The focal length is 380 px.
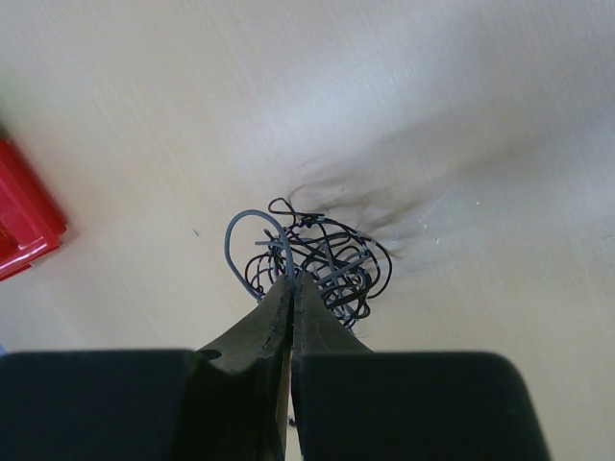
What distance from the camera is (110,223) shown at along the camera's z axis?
32.8cm

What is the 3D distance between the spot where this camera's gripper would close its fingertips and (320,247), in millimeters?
77

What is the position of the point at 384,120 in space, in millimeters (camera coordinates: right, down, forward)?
(36, -54, 180)

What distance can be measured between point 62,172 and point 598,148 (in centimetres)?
37.4

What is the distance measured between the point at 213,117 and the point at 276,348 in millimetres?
181

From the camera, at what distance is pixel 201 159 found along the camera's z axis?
0.246 meters

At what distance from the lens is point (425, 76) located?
0.163m

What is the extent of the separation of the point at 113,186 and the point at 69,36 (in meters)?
0.107

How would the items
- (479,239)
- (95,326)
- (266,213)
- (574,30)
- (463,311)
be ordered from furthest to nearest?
(95,326) → (266,213) → (463,311) → (479,239) → (574,30)

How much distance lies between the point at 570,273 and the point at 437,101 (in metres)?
0.099

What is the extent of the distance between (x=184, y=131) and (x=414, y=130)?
14.5 centimetres

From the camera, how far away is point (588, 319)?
0.176m

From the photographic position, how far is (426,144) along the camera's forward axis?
17.6cm

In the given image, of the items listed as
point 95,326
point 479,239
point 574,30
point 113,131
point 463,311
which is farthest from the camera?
point 95,326

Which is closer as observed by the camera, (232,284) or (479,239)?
(479,239)

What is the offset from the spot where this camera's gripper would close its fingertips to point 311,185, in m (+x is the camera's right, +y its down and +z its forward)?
(0.007, -0.046, 0.066)

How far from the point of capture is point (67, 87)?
0.903 feet

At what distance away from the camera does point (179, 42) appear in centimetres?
21.3

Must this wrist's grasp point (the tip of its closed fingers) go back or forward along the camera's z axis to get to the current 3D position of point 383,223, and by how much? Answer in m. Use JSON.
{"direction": "forward", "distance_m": 0.055}

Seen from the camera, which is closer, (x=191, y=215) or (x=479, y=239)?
(x=479, y=239)

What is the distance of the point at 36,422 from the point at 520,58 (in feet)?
0.574

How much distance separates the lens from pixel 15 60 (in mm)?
289

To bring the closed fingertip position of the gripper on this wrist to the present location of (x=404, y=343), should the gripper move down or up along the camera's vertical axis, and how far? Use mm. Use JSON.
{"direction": "down", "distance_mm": 49}

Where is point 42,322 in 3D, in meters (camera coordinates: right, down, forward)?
(-0.368, 0.123, 0.518)

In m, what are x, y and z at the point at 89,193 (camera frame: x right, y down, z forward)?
(-0.188, -0.034, 0.323)

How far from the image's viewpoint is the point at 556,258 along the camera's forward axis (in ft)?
0.563

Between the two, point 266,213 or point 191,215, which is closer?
point 266,213
